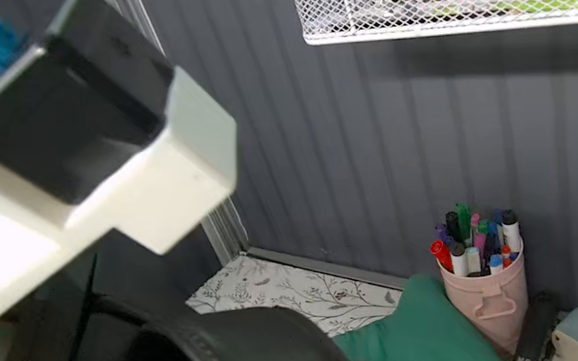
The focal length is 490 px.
Depth-wise, which is further back, the surface at x=288, y=302 or the surface at x=141, y=112? Answer in a sentence. The more distant is the surface at x=288, y=302.
Please report the distance between the lens and the surface at x=44, y=263. No need to be exact. Answer in a sentence. That's 5 inches.
What depth does the camera see the surface at x=98, y=296 at? No need to be exact. Answer in a sentence. That's 7 inches.
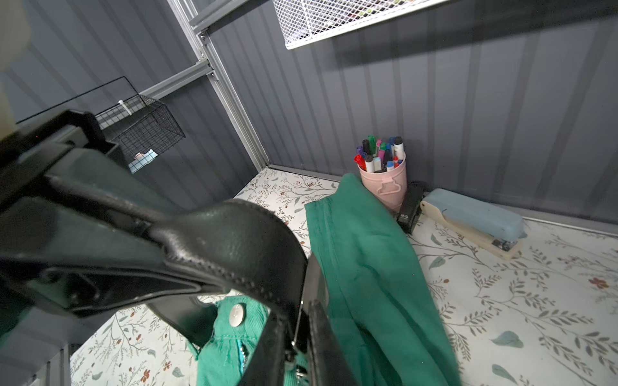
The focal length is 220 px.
Depth-wise, which is further back, the surface at x=117, y=334 or the surface at x=480, y=104? Answer in a sentence. The more distant is the surface at x=117, y=334.
Please report the distance between the lens and the surface at x=332, y=258. No need to be exact. Answer in a sentence. That's 17 inches.
What depth does the camera see the surface at x=174, y=258 at? No need to be exact. Answer in a sentence. That's 3 inches.
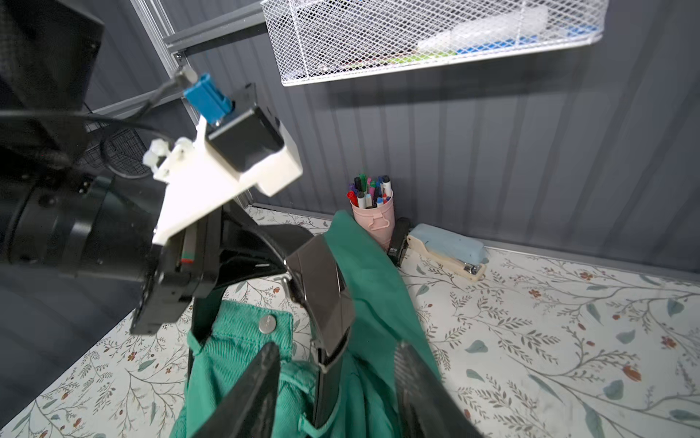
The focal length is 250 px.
Depth-wise, which is further back, the surface at x=292, y=214 or the surface at x=379, y=92? Answer in a sentence. The more distant is the surface at x=292, y=214.
Please report the distance between the lens and the surface at x=496, y=374. No need to be exact. Answer in a sentence. That's 13 inches.
What depth does the camera see the surface at x=151, y=232 at? No need to be exact. Answer in a sentence. That's 6 inches.
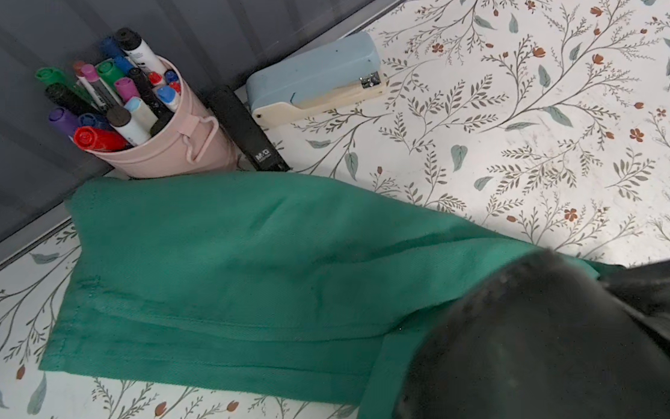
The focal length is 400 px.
Depth-wise, which is further back, the surface at x=122, y=32 or the surface at x=405, y=194? Answer in a sentence. The more distant is the surface at x=405, y=194.
Please report the distance between the lens and the surface at x=144, y=204. No need to be exact. Answer in a sentence. That's 16 inches.
What depth does the camera see the surface at x=153, y=47 at? No need to be exact. Answer in a sentence. That's 17 inches.
